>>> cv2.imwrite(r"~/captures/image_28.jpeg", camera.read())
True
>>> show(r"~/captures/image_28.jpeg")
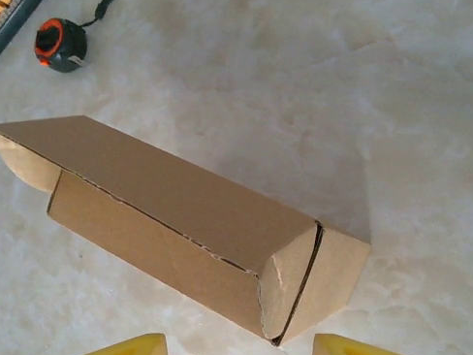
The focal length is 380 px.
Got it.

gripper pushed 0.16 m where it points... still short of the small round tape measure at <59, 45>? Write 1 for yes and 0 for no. 1
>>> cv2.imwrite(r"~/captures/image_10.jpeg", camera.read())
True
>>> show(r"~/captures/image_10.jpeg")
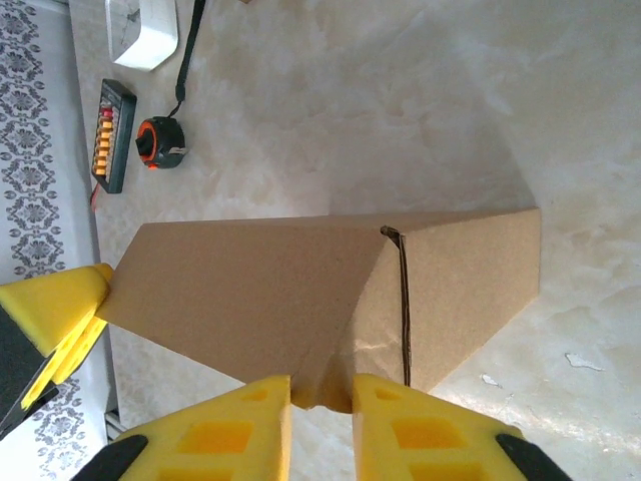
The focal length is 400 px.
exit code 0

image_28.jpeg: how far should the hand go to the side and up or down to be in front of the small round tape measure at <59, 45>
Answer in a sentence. To face the small round tape measure at <59, 45> head-on, the hand should translate 0.192 m to the left and 0.054 m up.
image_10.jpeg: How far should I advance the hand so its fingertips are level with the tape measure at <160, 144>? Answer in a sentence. Measured along the approach axis, the fingertips are short of the tape measure at <160, 144> by 0.355 m.
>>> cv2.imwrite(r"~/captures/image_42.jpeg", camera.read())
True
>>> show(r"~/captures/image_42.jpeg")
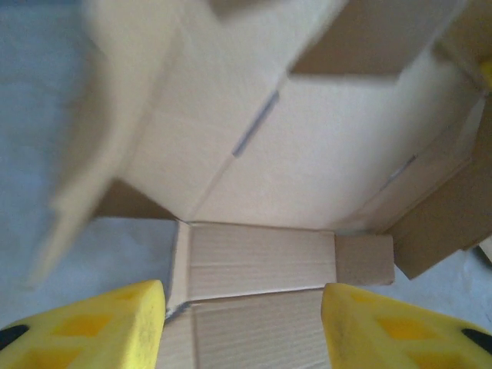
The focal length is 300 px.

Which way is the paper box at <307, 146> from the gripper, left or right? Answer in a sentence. To grasp the paper box at <307, 146>, the jaws have to slide right.
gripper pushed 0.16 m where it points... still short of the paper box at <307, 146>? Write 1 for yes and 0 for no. 0
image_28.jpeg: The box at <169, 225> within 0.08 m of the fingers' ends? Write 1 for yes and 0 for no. 1
